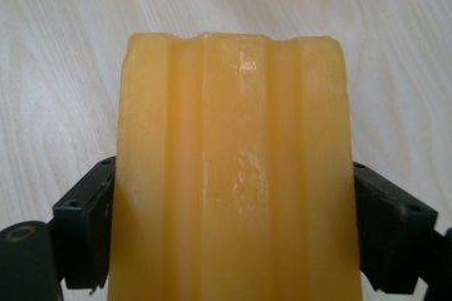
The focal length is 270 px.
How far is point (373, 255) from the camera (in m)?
0.071
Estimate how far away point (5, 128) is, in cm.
14.1
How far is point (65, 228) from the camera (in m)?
0.064
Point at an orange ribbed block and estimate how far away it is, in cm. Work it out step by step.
Position in the image: (235, 216)
Edges: (117, 167), (350, 167)
Span in the image = 350 - 117 = 233 px
Actual span ≈ 6.8 cm
Depth = focal length × actual span / span in the image = 270 × 6.8 / 233 = 7.9 cm
